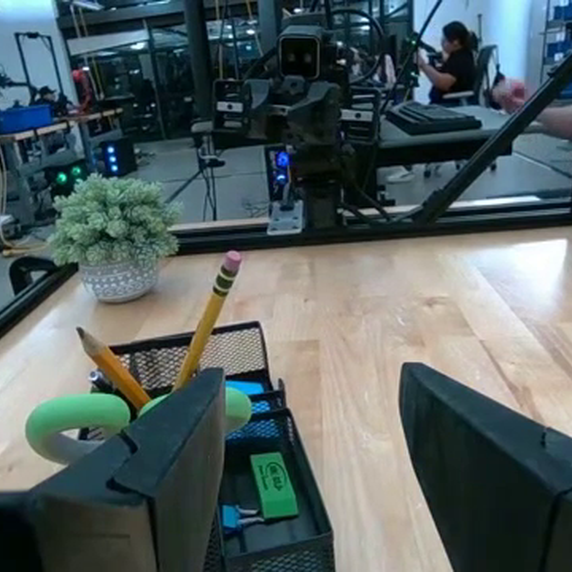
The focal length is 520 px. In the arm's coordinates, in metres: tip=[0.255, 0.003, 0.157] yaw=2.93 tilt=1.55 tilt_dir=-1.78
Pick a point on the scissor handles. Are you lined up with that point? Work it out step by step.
Scissor handles: at (69, 421)
Spot straight below the gripper: below the picture
Gap right in the picture ≈ -0.070 m
Gap up in the picture ≈ 0.032 m
Picture right, in the arm's axes = (cos(yaw), sin(yaw)) = (cos(2.93), sin(2.93)) = (-0.978, 0.210)
Picture up, in the arm's axes = (-sin(yaw), cos(yaw)) = (-0.210, -0.978)
Move = gap right · picture right + gap up · picture up = -0.070 · (-0.978, 0.210) + 0.032 · (-0.210, -0.978) = (0.062, -0.046) m
Target = tip + move = (0.255, 0.003) + (0.062, -0.046) = (0.317, -0.043) m
Distance to move = √(0.062² + (-0.046)²) = 0.077 m
Lined up (within 0.02 m)? 0.077 ≥ 0.02, so no
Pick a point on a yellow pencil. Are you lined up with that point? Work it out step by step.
Yellow pencil: at (212, 318)
Spot straight below the gripper: below the picture
Gap right in the picture ≈ -0.038 m
Gap up in the picture ≈ 0.124 m
Picture right, in the arm's axes = (cos(yaw), sin(yaw)) = (cos(2.93), sin(2.93)) = (-0.978, 0.210)
Picture up, in the arm's axes = (-sin(yaw), cos(yaw)) = (-0.210, -0.978)
Move = gap right · picture right + gap up · picture up = -0.038 · (-0.978, 0.210) + 0.124 · (-0.210, -0.978) = (0.011, -0.129) m
Target = tip + move = (0.255, 0.003) + (0.011, -0.129) = (0.266, -0.126) m
Distance to move = √(0.011² + (-0.129)²) = 0.129 m
Lined up (within 0.02 m)? 0.129 ≥ 0.02, so no
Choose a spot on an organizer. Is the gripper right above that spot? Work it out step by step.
Organizer: at (288, 455)
Spot straight below the gripper: below the picture
Gap right in the picture ≈ -0.009 m
Gap up in the picture ≈ 0.181 m
Picture right, in the arm's axes = (cos(yaw), sin(yaw)) = (cos(2.93), sin(2.93)) = (-0.978, 0.210)
Picture up, in the arm's axes = (-sin(yaw), cos(yaw)) = (-0.210, -0.978)
Move = gap right · picture right + gap up · picture up = -0.009 · (-0.978, 0.210) + 0.181 · (-0.210, -0.978) = (-0.029, -0.179) m
Target = tip + move = (0.255, 0.003) + (-0.029, -0.179) = (0.226, -0.176) m
Distance to move = √((-0.029)² + (-0.179)²) = 0.181 m
Lined up (within 0.02 m)? 0.181 ≥ 0.02, so no
